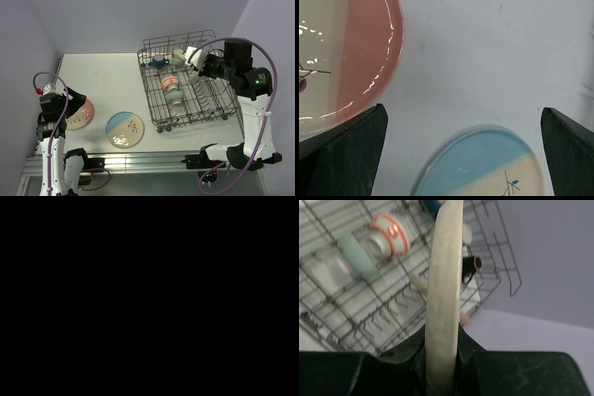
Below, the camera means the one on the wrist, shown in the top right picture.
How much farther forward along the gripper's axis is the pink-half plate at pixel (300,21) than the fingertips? 13.2 cm
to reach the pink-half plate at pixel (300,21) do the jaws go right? no
